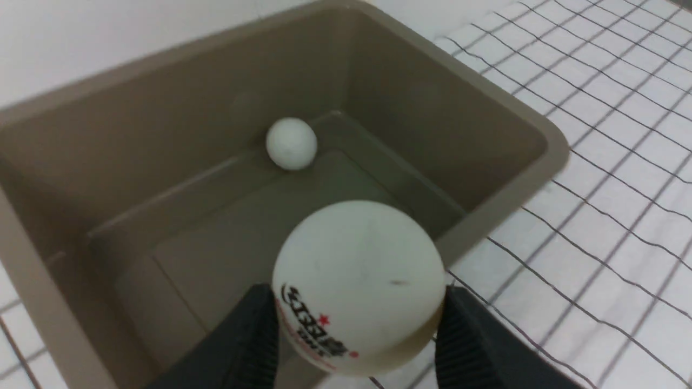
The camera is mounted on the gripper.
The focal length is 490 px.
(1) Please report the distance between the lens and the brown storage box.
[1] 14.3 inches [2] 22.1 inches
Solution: [1]
